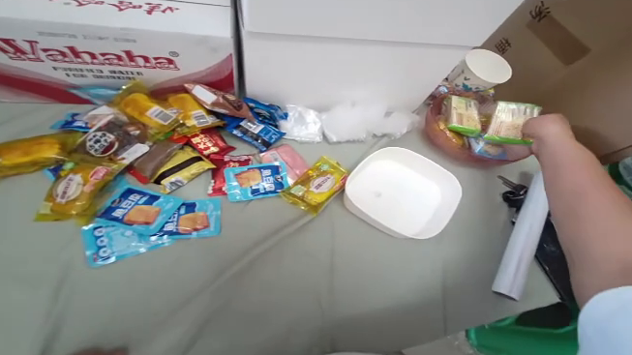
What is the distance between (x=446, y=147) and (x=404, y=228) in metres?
0.234

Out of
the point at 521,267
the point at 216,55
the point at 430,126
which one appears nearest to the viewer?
the point at 216,55

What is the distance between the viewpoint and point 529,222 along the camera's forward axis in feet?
1.595

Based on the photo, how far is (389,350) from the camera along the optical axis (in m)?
0.417

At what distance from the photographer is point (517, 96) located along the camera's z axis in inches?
24.56

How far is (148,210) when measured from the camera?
44.2cm

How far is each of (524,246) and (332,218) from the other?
30.7 centimetres

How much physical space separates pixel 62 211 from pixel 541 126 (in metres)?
0.671

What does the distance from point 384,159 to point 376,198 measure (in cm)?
8.8

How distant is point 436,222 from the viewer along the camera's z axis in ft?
1.517

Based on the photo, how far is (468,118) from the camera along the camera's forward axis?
0.540 m

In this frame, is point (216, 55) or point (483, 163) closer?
point (216, 55)

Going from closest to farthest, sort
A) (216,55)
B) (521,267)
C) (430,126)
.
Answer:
(216,55), (521,267), (430,126)

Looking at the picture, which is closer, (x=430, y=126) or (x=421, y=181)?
(x=421, y=181)

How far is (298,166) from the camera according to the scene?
0.509 meters

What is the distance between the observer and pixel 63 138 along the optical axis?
1.492 feet

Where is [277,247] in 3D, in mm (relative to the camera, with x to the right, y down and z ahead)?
(-50, 123, 444)

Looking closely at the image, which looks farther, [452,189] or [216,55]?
[452,189]

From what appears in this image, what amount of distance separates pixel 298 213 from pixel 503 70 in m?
0.564

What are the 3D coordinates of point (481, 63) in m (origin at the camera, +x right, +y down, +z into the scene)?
(0.344, -0.311, 0.569)

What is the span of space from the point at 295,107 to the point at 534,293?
55.1 cm

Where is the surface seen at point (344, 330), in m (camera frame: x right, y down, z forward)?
(0.039, 0.249, 0.414)

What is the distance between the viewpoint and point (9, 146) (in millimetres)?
426
